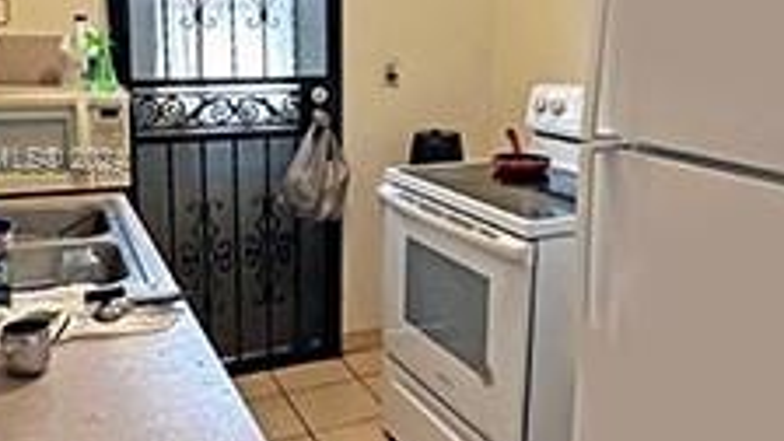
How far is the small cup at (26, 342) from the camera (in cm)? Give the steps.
Edge pixels: (27, 313), (27, 380)
True size ≈ 9.7 cm
Size in the image = 380 - 313 = 67 px
Focal length ≈ 820 px
Distance from the camera = focal length · true size / size in the image = 820 · 9.7 / 67 = 118.7 cm
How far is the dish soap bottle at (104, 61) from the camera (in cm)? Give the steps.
Edge pixels: (93, 29), (106, 93)
True size ≈ 20.5 cm
Size in the image = √((106 - 93)² + (93 - 29)²) = 65 px
Distance from the camera = focal length · true size / size in the image = 820 · 20.5 / 65 = 258.6 cm
